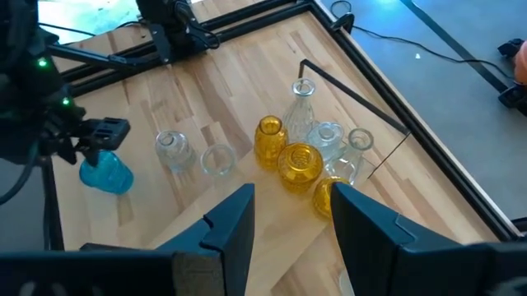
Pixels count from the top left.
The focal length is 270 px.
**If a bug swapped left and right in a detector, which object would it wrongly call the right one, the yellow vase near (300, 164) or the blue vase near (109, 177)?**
the blue vase

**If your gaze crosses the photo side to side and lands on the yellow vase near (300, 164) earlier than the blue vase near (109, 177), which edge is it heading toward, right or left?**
left

